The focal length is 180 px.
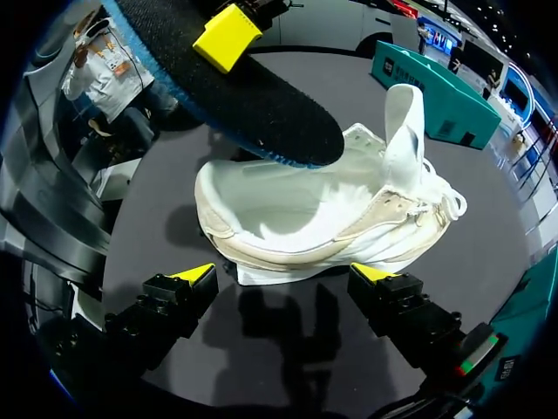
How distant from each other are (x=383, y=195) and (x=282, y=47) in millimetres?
2490

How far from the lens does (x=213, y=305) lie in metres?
0.164

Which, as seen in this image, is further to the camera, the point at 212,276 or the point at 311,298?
the point at 311,298

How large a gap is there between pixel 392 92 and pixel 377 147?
0.048 meters

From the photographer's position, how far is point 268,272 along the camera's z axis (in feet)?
0.534

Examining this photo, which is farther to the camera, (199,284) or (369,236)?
(369,236)

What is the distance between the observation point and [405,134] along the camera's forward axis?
73mm

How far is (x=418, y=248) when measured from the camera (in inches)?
5.67

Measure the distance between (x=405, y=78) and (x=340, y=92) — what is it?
19.2cm

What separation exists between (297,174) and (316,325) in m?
0.145

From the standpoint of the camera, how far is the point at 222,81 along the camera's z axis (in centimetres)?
6.2

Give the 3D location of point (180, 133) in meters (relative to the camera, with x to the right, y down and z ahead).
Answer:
(-0.204, -0.138, 0.320)

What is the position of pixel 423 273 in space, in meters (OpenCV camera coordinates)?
(0.174, 0.088, 0.163)

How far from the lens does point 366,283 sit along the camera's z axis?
0.280ft

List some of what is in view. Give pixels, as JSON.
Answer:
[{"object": "insole", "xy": [244, 97]}]

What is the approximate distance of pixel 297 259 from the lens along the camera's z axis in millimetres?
113

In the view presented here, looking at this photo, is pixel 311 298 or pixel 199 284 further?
pixel 311 298

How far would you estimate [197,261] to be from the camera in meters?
0.189
